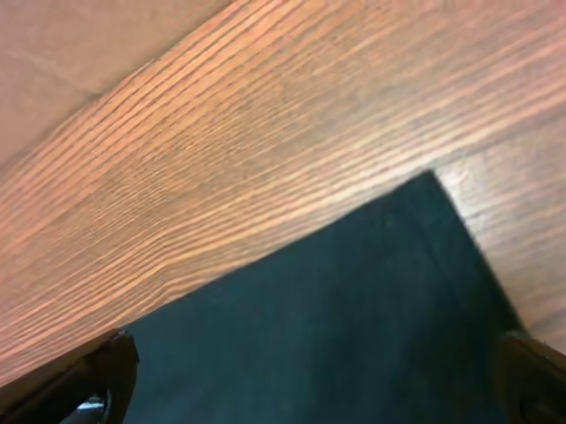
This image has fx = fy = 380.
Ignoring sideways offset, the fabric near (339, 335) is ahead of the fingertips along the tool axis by 0.089 m.
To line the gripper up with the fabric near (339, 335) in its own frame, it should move 0.013 m to the right and 0.077 m down.
